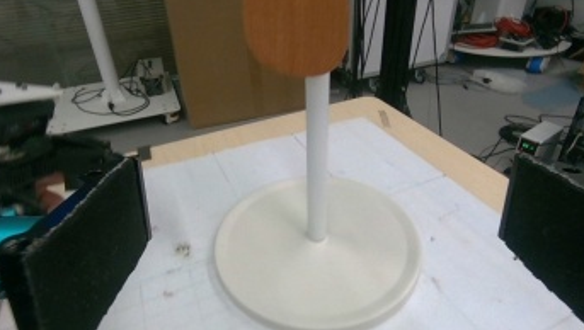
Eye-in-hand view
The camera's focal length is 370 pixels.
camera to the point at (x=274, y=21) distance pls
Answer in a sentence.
That's 0.235 m.

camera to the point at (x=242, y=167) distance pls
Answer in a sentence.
That's 0.516 m.

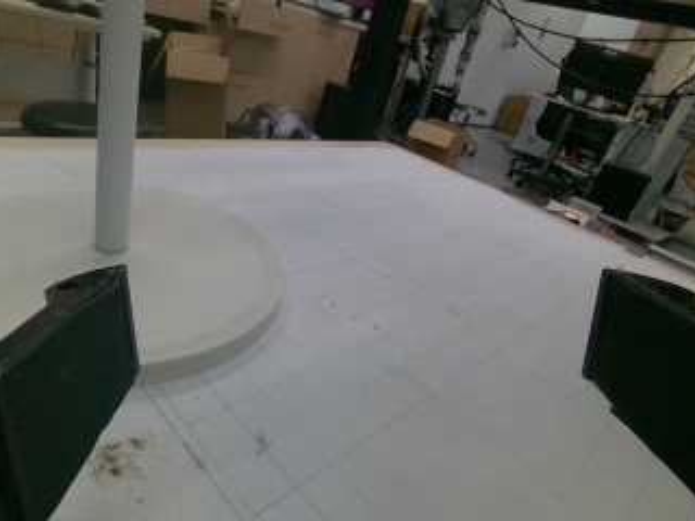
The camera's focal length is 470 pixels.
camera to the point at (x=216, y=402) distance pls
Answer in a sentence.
That's 0.206 m.

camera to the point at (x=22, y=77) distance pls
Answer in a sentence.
That's 1.913 m.

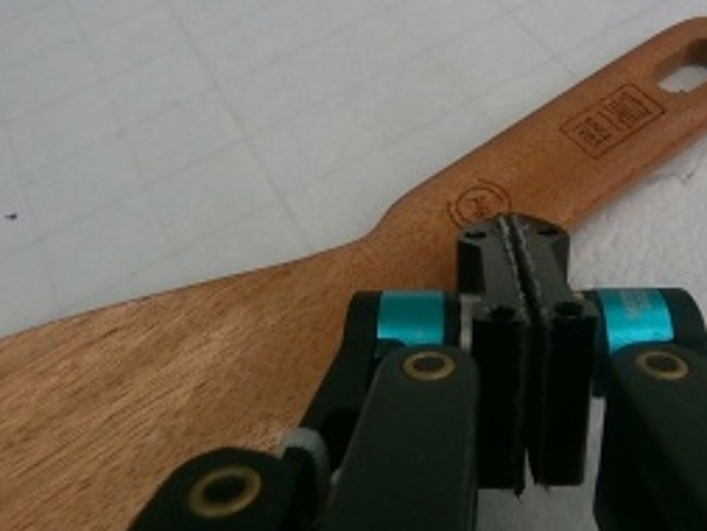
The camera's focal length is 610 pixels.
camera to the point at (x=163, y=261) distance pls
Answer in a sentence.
That's 0.127 m.

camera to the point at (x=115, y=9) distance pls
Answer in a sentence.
That's 0.170 m.

